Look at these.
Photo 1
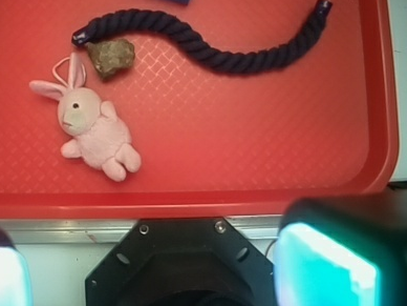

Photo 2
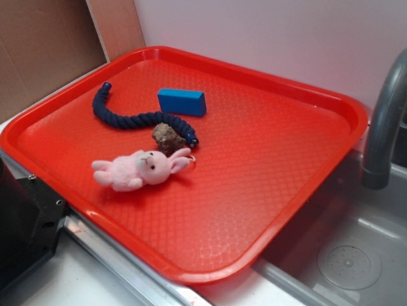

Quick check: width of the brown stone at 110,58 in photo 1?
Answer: 3.4 centimeters
